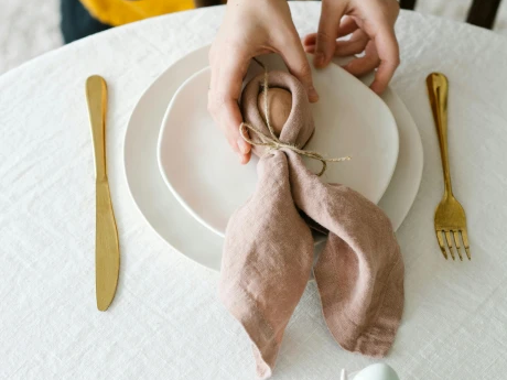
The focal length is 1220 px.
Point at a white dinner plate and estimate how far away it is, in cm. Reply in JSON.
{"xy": [174, 210], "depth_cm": 110.3}
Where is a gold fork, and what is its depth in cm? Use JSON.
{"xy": [448, 204], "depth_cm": 112.5}
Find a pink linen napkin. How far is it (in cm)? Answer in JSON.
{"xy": [290, 243], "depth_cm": 101.2}
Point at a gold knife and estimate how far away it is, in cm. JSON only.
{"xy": [104, 198], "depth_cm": 111.8}
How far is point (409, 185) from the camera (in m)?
1.121
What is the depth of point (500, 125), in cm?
118.8
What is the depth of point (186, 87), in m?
1.151
